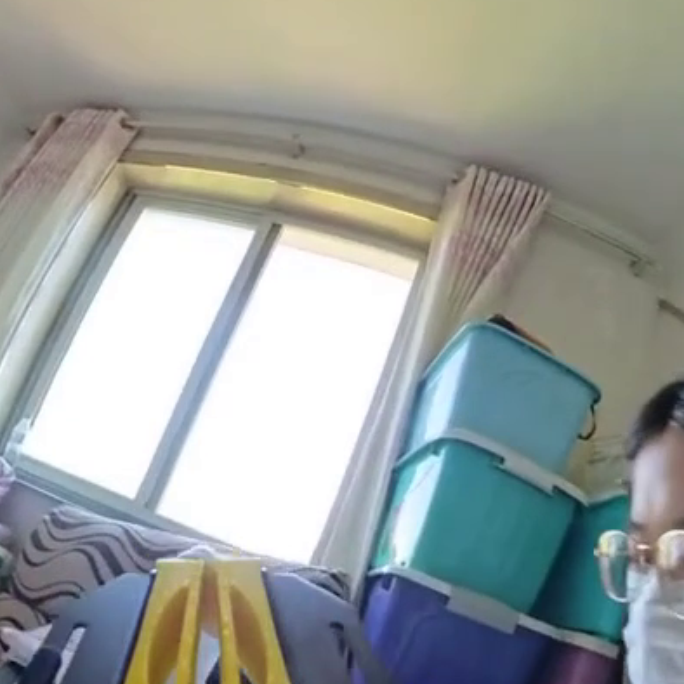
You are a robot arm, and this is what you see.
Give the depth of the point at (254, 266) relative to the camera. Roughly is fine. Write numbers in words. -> two hundred forty-two centimetres
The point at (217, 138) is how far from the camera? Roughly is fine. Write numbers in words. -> two hundred sixty-six centimetres
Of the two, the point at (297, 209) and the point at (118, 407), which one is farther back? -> the point at (297, 209)
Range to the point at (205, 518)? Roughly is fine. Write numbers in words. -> one hundred eighty-three centimetres
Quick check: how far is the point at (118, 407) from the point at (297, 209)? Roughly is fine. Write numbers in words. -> one hundred thirty-five centimetres
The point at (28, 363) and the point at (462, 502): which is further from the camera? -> the point at (28, 363)
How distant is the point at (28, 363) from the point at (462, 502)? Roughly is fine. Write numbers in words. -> two hundred five centimetres
